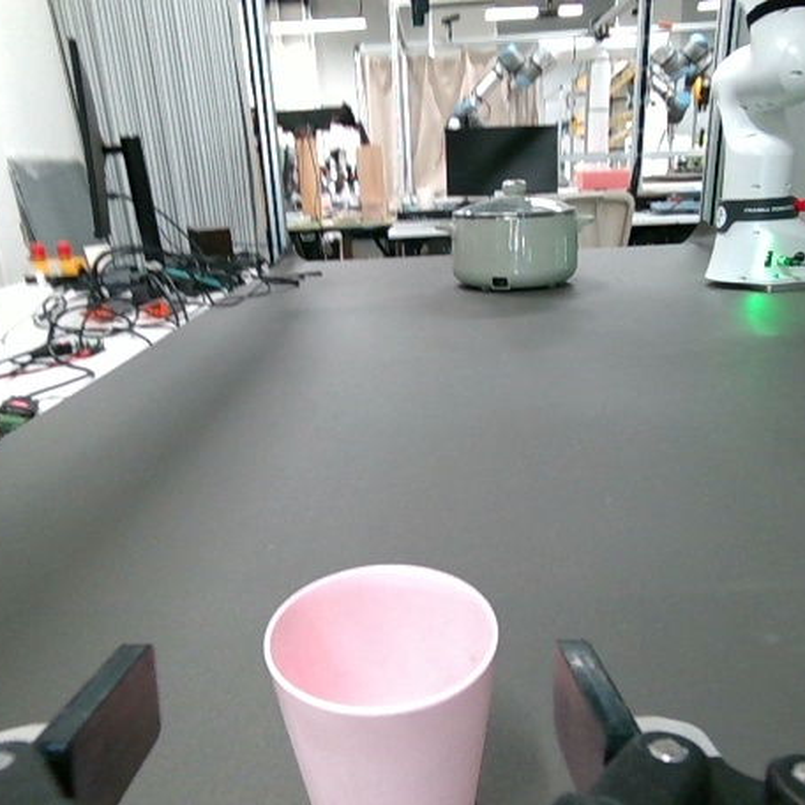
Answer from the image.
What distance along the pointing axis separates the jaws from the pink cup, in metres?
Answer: Approximately 0.094m.
